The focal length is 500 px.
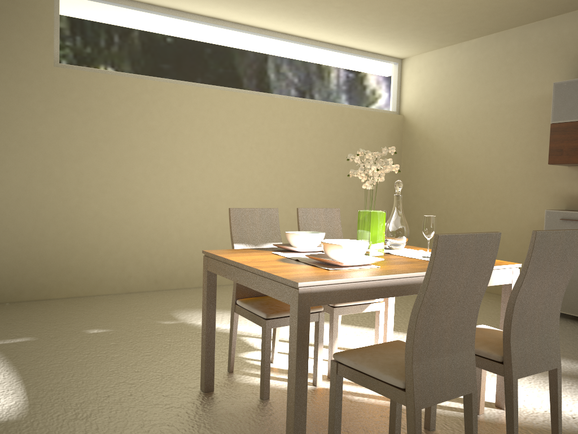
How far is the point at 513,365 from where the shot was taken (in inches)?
82.0

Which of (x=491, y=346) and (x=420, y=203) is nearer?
(x=491, y=346)

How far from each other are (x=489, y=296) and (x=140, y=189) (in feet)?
13.1

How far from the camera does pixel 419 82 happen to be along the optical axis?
22.2ft

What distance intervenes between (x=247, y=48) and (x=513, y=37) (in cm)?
299

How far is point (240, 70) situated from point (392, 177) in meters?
2.59

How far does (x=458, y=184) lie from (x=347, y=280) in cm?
459

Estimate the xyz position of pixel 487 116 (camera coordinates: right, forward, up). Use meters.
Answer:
(2.32, 5.84, 1.18)

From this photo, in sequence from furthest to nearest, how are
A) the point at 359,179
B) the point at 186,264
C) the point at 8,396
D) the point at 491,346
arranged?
the point at 359,179, the point at 186,264, the point at 8,396, the point at 491,346

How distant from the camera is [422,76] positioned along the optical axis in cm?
671

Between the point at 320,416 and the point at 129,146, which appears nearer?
the point at 320,416

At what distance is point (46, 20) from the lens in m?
4.62

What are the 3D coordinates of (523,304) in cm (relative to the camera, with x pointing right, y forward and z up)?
(98, 210, -37)

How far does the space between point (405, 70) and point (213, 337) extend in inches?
213

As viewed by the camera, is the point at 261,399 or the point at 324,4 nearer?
the point at 261,399

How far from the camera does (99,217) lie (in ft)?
16.4

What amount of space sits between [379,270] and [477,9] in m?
3.90

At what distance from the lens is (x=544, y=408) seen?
2.73 m

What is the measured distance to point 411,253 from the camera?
2925mm

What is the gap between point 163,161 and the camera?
528 centimetres

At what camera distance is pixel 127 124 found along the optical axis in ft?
16.6

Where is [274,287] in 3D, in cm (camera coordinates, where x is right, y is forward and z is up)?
(-6, 211, -30)

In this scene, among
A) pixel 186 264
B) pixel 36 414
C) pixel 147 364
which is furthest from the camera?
pixel 186 264
